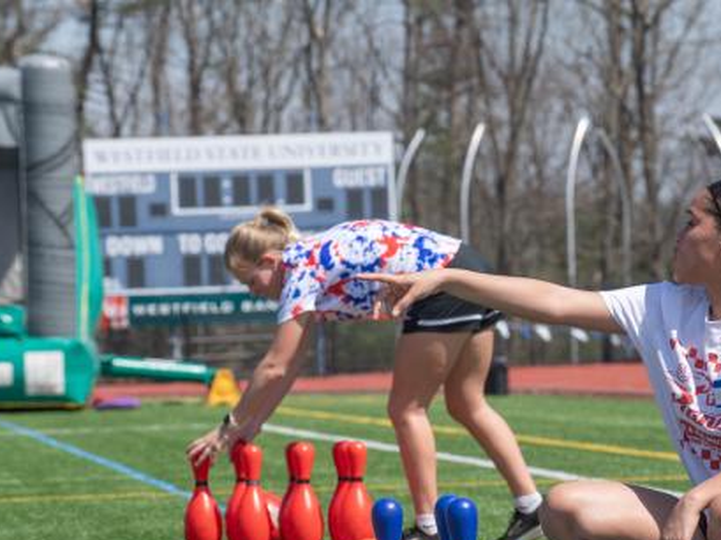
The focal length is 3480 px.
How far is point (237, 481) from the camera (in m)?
14.710
